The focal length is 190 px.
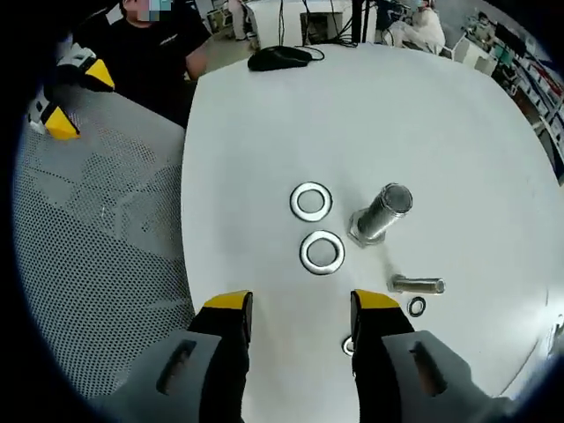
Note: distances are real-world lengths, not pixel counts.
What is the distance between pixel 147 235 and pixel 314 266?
0.180m

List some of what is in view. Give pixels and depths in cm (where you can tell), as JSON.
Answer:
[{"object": "thick threaded stud", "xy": [381, 213], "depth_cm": 9.4}, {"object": "thinner bolt", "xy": [418, 285], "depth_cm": 9.2}, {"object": "white table", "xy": [264, 132], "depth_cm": 19.7}, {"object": "seated person", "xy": [154, 53]}]

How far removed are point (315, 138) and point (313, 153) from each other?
0.068 ft

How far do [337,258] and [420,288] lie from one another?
0.070 m

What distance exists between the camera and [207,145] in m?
0.202

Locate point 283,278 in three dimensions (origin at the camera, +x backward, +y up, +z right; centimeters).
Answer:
(-14.2, -5.4, -0.8)

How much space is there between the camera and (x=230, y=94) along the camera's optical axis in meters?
0.239

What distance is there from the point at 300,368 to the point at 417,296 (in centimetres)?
11.7

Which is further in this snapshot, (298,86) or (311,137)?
(298,86)

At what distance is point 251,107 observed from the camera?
21.9cm

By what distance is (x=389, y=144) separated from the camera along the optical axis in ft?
0.577

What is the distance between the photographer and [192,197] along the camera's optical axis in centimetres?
17.8

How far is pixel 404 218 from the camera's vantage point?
147mm

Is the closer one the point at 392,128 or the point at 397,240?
the point at 397,240

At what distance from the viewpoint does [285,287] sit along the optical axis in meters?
0.140

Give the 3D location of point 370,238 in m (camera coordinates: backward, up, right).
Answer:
(-0.132, -0.021, 0.059)

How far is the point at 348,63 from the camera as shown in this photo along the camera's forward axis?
24.8cm

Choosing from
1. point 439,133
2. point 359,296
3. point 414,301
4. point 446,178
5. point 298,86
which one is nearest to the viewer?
point 359,296
